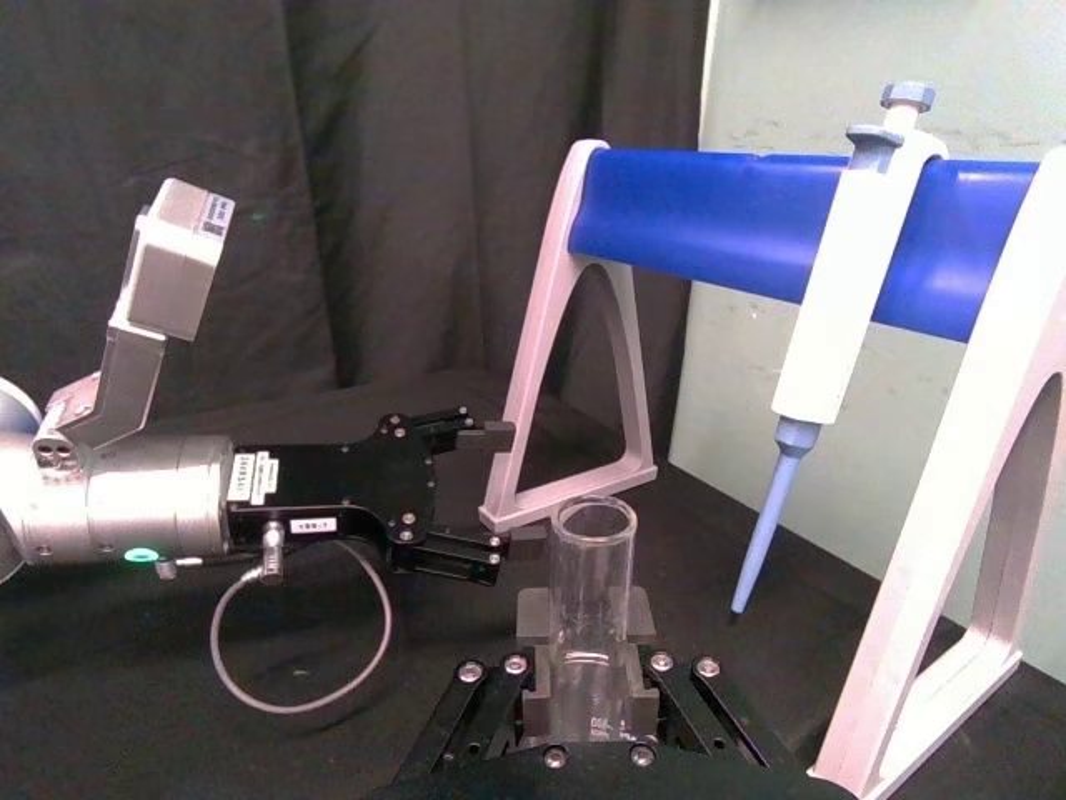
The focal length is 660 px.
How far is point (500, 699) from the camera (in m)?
0.13
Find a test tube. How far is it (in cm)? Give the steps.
Position in the image: (602, 615)
Opposite edges: (550, 617), (627, 619)
Apparent size = √((627 - 550)² + (619 - 617)²) = 77 px
Physical size ≈ 1.6 cm
Depth = focal length · physical size / apparent size = 660 · 1.6 / 77 = 13.7 cm
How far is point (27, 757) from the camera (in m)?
0.32
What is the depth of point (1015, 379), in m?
0.23
